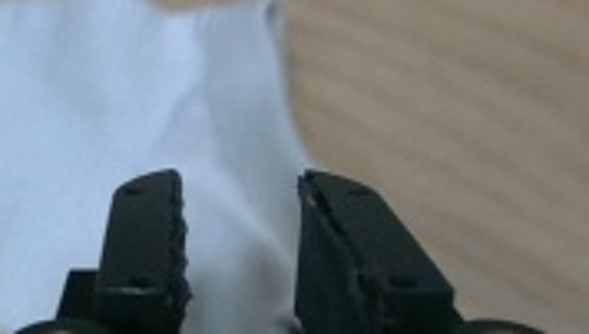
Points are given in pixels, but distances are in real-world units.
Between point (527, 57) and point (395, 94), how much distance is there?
2.8cm

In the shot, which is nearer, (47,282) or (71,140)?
(47,282)

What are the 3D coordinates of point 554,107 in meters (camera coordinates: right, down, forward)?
(0.049, -0.011, 0.148)

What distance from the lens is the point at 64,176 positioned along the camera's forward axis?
14.2 centimetres

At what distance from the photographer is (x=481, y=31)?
0.528 feet

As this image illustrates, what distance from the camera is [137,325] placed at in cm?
7.1

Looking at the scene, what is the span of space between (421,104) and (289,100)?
0.026 m

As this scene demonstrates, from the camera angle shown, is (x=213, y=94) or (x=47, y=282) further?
(x=213, y=94)

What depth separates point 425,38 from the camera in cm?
16.1

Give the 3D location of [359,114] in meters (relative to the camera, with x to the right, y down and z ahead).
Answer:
(0.012, -0.011, 0.150)

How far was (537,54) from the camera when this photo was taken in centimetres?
15.6

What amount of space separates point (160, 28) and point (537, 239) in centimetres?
8.6

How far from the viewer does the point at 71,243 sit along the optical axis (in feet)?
0.432

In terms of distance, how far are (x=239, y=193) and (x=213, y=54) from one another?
4.2cm

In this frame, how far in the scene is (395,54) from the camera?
6.24 inches

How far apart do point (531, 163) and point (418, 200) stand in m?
0.022

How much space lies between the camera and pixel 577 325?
0.123 meters

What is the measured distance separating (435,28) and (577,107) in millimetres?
33

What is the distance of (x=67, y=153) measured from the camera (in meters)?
0.145

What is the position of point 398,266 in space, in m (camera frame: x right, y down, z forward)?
(0.011, 0.011, 0.079)
